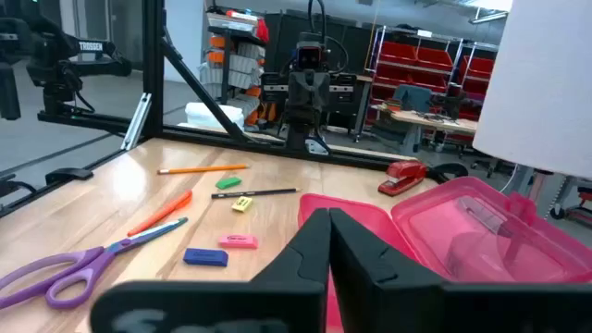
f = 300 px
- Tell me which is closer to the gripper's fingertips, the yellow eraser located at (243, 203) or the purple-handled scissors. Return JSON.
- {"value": "purple-handled scissors"}
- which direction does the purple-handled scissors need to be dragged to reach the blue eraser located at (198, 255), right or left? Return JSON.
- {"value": "right"}
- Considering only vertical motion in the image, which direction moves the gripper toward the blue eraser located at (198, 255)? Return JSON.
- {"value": "down"}
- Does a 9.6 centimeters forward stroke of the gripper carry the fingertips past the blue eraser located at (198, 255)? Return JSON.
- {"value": false}
